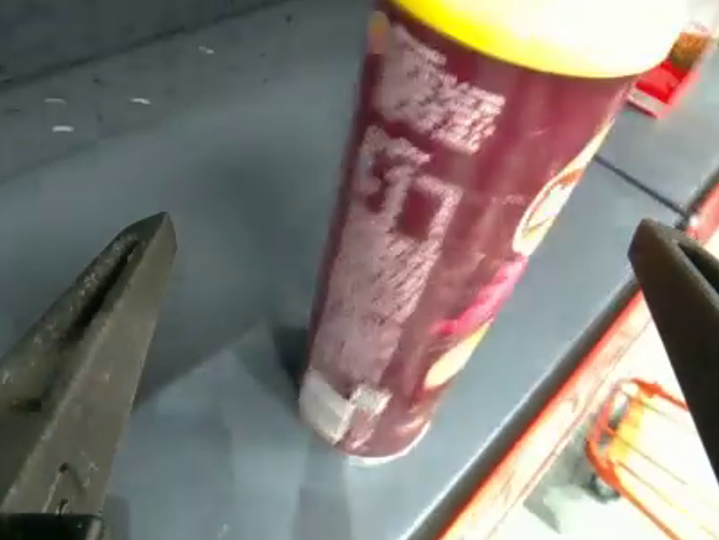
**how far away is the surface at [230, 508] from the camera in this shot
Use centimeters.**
23.9 cm

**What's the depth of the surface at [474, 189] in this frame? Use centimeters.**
13.8 cm

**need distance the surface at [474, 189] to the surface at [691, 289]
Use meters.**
0.051 m

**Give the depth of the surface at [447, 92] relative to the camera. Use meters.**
0.120 m

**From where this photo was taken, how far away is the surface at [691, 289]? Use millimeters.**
107 mm

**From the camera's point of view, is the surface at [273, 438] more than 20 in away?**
No

